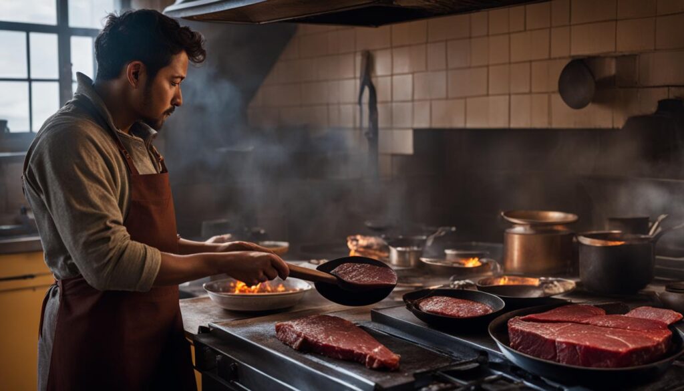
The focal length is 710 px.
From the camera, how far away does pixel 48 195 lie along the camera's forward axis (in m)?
1.77

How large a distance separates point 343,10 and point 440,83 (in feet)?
6.20

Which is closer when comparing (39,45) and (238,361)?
(238,361)

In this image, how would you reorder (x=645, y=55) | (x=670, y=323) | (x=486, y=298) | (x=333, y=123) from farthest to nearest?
(x=333, y=123) > (x=645, y=55) > (x=486, y=298) > (x=670, y=323)

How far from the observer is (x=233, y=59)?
5.16 meters

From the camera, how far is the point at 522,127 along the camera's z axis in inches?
143

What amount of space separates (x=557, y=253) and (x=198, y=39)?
1.79 m

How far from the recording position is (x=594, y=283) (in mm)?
2662

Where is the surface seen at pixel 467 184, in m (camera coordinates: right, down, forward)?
(0.76, -0.06, 4.28)

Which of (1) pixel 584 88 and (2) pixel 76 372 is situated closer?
(2) pixel 76 372

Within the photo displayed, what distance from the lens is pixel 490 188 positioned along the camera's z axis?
4137 millimetres

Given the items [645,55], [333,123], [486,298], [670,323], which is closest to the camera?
[670,323]

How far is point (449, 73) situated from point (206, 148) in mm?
2038

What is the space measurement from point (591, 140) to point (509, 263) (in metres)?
0.90

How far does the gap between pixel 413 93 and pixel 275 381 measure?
2.76 m

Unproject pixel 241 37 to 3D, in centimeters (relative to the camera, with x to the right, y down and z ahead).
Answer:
(-72, -114, 507)

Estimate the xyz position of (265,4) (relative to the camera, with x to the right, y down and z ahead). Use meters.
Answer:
(-0.24, -0.61, 2.24)

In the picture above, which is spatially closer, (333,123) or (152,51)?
(152,51)

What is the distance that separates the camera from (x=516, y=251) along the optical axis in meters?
3.06

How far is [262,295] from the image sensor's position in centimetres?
241

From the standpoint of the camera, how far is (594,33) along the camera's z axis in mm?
3275

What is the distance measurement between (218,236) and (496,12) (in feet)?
6.66

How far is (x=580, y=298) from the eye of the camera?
8.59 feet
